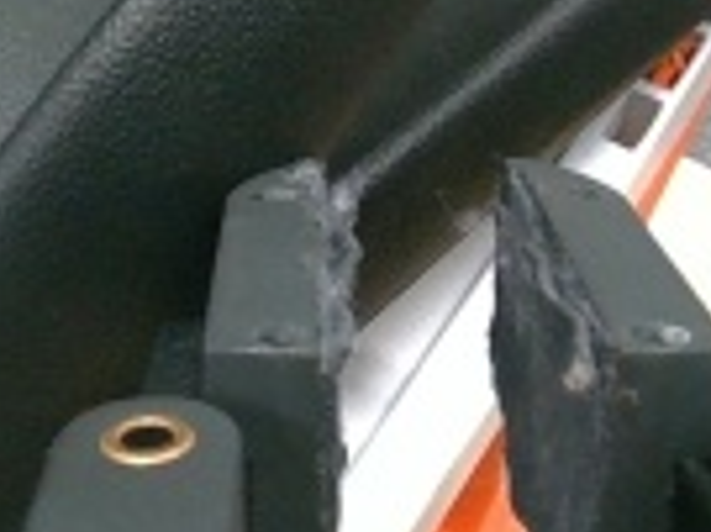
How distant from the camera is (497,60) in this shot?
0.12m

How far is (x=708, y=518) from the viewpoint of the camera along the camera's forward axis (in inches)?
2.92

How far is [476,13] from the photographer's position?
0.12m

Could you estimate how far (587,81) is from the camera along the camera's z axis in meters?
0.13

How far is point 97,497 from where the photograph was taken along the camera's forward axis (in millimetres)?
65

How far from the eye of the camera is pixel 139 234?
88 mm

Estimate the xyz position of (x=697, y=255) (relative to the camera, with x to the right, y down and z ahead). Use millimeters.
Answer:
(102, -4, 345)

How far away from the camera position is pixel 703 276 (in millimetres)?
342

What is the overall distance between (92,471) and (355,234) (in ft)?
0.13

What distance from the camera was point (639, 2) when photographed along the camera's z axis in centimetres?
14.2

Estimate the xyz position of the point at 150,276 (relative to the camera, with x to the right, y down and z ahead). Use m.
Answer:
(-0.016, 0.001, 0.089)

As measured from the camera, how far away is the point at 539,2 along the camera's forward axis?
125 mm

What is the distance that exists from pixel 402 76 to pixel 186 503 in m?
0.06

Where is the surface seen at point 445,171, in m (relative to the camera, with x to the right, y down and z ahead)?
(0.009, -0.009, 0.113)
